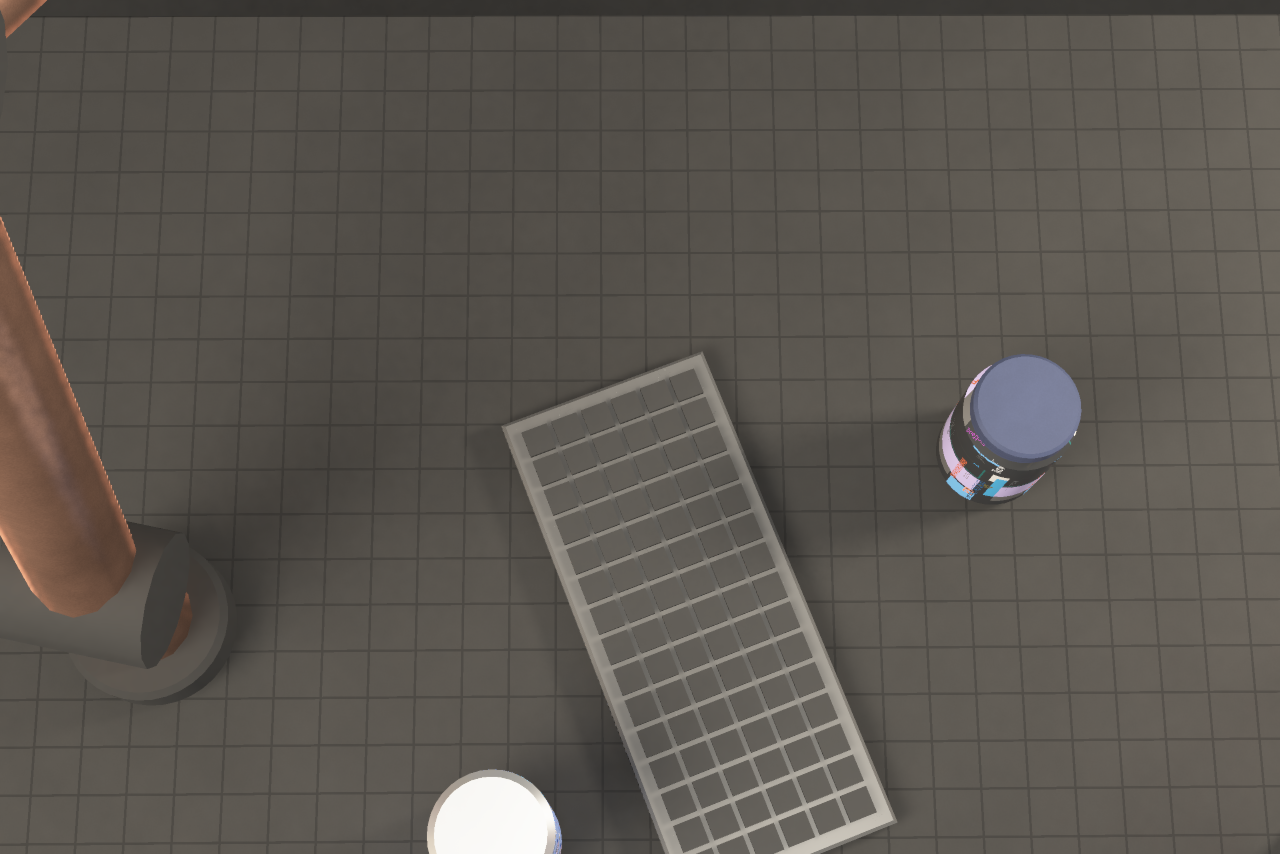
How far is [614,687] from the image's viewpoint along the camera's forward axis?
3.554 ft

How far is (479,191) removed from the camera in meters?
1.17

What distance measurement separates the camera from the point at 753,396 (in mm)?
1142

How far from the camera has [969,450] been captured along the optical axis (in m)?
1.05

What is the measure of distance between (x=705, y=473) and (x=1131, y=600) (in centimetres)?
26.5

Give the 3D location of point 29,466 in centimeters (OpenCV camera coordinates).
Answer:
(-25.9, 1.7, 79.3)

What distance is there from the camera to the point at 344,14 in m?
1.95

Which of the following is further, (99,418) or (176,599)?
(99,418)

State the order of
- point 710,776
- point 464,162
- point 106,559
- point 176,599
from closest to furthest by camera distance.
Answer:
1. point 106,559
2. point 176,599
3. point 710,776
4. point 464,162

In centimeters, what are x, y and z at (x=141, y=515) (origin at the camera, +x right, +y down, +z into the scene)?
(-29.8, 5.3, 111.9)

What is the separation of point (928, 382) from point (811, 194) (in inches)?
5.54

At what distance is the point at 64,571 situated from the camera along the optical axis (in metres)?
0.88

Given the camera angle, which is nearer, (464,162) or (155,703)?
(155,703)

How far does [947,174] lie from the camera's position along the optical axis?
1.18 m

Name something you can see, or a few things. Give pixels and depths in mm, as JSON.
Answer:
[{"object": "keyboard", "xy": [696, 620], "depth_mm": 1093}]

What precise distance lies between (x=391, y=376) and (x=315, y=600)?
144 mm

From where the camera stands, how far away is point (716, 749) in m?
1.07

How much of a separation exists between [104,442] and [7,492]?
32.6 centimetres
